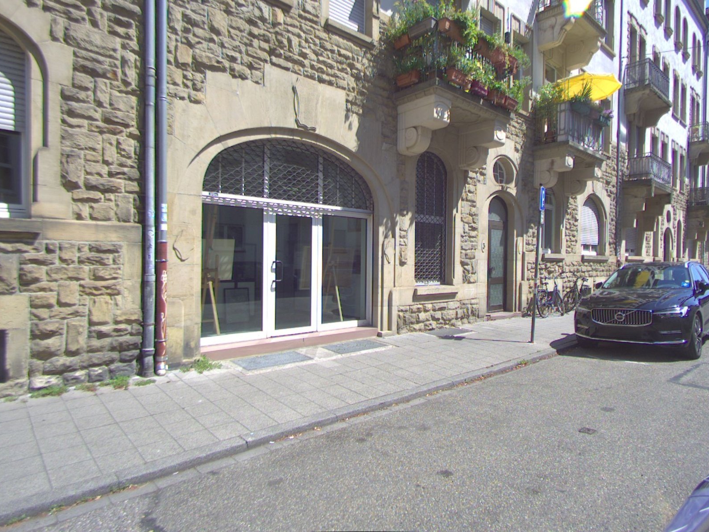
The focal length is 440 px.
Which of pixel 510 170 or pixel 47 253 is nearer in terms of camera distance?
pixel 47 253

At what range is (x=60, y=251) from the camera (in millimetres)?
4911

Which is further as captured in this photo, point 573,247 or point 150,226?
point 573,247

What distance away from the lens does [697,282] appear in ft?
26.2

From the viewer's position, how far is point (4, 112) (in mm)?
4780

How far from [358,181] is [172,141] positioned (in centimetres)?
373

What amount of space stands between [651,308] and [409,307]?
412 centimetres

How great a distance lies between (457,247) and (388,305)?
2.46 meters

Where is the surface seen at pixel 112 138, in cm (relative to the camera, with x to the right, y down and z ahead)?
(-286, -146, 527)

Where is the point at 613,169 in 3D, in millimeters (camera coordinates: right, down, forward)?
(9674, -3479, 16138)

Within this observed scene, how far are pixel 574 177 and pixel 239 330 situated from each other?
11.1m

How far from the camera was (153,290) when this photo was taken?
552cm

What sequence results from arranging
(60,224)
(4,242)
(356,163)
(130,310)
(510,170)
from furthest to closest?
1. (510,170)
2. (356,163)
3. (130,310)
4. (60,224)
5. (4,242)

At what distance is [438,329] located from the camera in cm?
912

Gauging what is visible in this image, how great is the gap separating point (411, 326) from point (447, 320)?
1.21m

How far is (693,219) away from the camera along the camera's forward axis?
79.3ft

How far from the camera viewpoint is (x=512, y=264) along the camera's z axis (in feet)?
38.5

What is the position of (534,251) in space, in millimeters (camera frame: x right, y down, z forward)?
(5007, -394, 12104)

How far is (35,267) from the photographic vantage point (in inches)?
186

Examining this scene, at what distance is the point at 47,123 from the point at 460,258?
25.5 feet

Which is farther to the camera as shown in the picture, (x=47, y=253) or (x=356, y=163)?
(x=356, y=163)

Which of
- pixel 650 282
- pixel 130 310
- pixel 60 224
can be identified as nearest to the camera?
pixel 60 224

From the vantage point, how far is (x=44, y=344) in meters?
4.80
